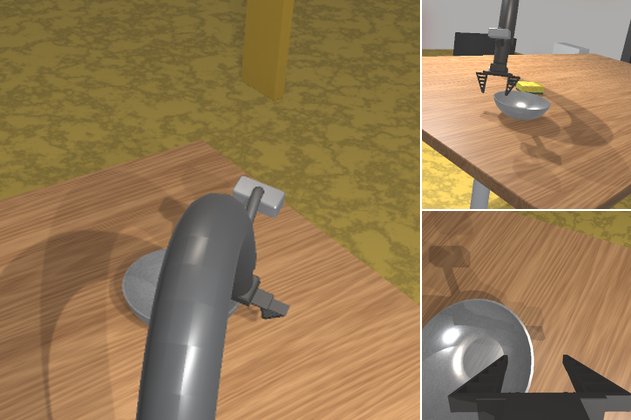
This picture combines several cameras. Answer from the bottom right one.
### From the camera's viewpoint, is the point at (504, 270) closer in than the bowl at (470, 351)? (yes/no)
no

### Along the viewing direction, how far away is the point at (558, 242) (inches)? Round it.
about 11in

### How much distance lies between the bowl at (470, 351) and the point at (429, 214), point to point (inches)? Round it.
about 15in

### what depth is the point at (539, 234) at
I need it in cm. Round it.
about 28cm

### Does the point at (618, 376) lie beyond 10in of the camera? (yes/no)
no

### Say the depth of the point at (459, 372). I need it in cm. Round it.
about 21cm

